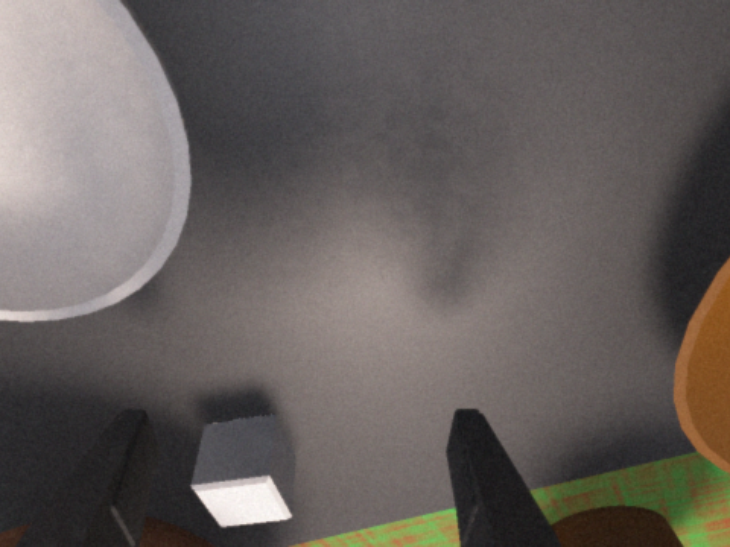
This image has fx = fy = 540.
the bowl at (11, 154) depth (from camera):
12 centimetres.
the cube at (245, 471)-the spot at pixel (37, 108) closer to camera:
The spot at pixel (37, 108).
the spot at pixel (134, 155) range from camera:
12 centimetres.
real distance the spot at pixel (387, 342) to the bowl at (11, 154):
11 centimetres.
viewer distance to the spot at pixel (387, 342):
17 centimetres.
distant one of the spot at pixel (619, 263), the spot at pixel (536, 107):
The spot at pixel (619, 263).
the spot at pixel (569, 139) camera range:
13 centimetres.
